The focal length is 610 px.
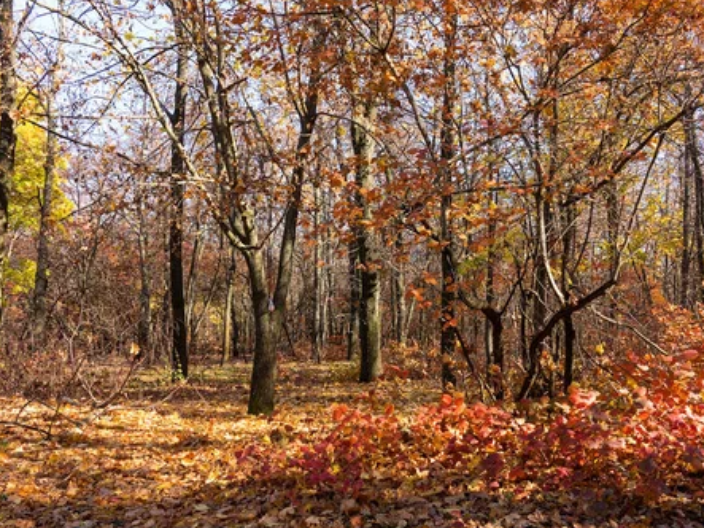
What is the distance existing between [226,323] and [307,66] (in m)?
15.1

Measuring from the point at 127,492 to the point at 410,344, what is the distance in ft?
41.5

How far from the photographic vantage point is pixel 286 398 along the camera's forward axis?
11.1 metres

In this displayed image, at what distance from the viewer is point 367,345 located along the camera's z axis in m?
12.8

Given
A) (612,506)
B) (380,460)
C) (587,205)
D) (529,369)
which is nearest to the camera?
(612,506)

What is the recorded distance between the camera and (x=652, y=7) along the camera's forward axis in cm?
632

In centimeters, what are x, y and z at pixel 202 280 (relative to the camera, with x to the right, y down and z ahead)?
(-757, 87, 3143)

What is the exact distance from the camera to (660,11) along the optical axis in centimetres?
626

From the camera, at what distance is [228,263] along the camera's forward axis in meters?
24.1

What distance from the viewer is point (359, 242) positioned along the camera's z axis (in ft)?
43.7

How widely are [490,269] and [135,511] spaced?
22.2 feet

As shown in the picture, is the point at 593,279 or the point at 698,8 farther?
the point at 593,279

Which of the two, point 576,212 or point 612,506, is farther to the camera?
point 576,212

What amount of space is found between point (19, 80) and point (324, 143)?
529 centimetres

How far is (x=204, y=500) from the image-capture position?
5593 millimetres

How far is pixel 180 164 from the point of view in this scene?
1296cm

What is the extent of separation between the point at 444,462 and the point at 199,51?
637cm

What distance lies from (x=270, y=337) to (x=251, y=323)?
21.5 m

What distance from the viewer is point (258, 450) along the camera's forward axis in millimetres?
6527

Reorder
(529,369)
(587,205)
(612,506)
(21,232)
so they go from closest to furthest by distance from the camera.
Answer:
1. (612,506)
2. (529,369)
3. (587,205)
4. (21,232)

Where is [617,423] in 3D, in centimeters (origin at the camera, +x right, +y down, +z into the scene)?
(229, 138, 514)

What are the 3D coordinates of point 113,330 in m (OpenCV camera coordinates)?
(-4.29, 1.20, 11.18)

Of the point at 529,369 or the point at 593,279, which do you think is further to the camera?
the point at 593,279
